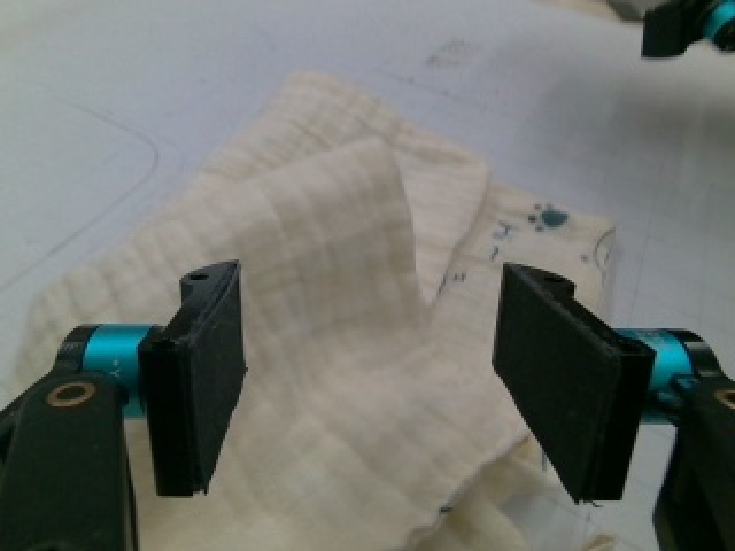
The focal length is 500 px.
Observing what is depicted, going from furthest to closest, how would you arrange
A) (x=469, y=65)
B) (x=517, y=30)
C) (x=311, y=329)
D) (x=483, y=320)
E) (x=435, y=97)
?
(x=517, y=30), (x=469, y=65), (x=435, y=97), (x=483, y=320), (x=311, y=329)

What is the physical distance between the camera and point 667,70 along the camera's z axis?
0.36 meters

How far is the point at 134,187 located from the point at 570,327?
192mm

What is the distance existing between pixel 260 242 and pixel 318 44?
9.07 inches

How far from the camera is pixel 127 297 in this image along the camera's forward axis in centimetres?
12.0

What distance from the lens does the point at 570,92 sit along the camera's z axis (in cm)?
31.8

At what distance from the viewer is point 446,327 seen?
0.18 meters

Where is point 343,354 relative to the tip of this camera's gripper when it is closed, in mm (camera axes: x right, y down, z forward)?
(-7, 17, 39)

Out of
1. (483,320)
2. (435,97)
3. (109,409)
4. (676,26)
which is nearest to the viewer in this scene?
(109,409)

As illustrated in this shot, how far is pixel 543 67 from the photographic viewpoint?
1.107 ft

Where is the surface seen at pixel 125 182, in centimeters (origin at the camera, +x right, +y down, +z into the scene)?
(-10.8, -4.1, 21.2)

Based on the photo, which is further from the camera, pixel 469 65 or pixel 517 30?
pixel 517 30

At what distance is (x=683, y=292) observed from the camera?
213mm

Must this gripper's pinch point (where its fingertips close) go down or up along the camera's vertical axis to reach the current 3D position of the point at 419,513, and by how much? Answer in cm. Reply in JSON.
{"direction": "down", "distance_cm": 5.3}

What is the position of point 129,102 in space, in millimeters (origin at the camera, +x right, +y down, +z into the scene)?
(-126, -92, 253)

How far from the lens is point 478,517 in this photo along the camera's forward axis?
0.14m

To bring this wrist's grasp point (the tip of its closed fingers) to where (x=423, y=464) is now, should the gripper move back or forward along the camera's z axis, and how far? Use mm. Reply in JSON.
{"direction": "forward", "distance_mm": 21}

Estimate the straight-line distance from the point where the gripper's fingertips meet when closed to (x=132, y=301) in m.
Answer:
0.06

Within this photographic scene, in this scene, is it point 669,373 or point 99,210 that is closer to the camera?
point 669,373

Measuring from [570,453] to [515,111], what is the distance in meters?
0.25

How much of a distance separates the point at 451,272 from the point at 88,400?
0.16 m

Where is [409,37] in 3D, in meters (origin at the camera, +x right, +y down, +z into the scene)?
(0.028, -0.163, 0.346)

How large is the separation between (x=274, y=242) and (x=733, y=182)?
0.25 metres

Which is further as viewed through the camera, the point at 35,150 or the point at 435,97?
the point at 435,97

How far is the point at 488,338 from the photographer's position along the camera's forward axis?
18.3 centimetres

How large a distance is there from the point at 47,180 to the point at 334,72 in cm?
17.3

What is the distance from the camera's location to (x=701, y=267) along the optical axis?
0.22 m
